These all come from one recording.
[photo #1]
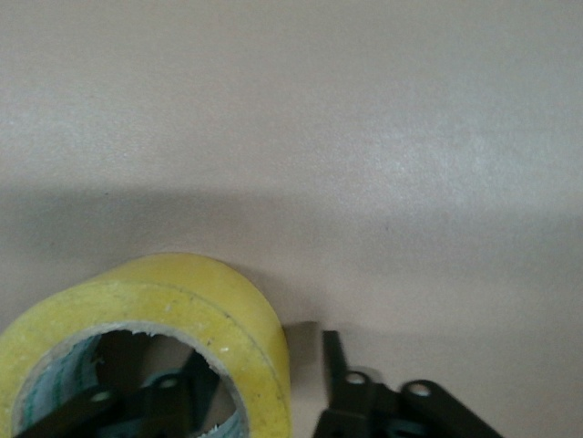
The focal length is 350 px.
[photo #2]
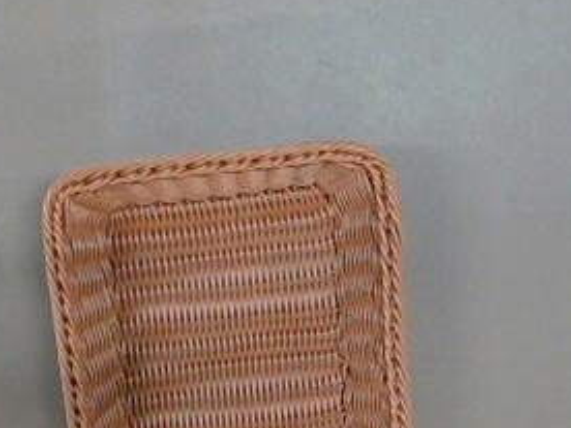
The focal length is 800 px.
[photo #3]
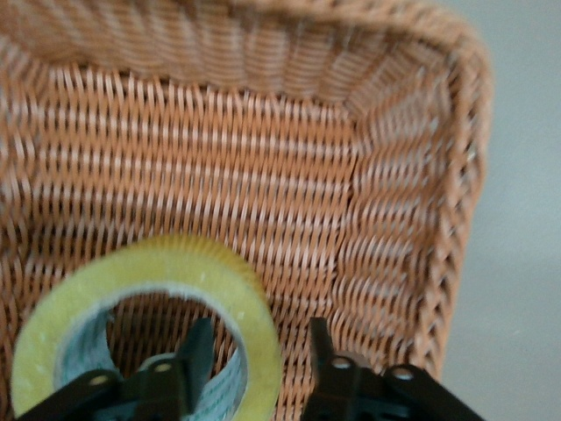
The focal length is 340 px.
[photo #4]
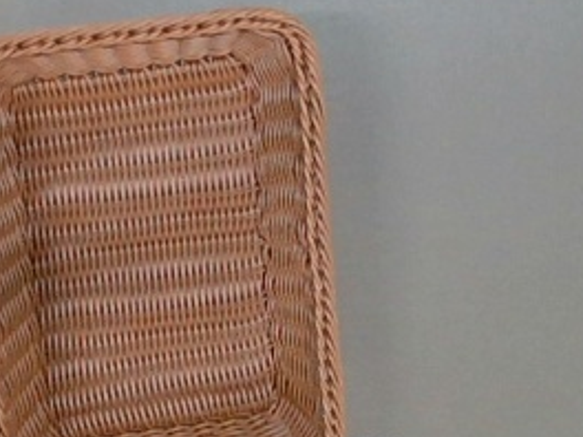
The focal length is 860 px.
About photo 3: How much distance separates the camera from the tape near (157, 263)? It's roughly 5.5 in from the lens.
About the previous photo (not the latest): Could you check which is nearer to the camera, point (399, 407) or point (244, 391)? Point (399, 407) sits closer.
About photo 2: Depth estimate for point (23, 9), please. Roughly 23.2 in from the viewpoint.
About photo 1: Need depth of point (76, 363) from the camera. Maybe 5.5 in.
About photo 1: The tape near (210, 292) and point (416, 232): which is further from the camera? Point (416, 232), it's more distant.
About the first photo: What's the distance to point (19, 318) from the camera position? Estimated at 4.4 in.
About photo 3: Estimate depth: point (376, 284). 6.8 in.
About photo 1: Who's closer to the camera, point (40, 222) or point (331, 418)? Point (331, 418) is nearer the lens.
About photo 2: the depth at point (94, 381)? About 22.8 in from the camera.
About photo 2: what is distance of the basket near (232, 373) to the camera Looks like 24.4 in.
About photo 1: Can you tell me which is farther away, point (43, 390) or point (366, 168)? Point (366, 168), by depth.
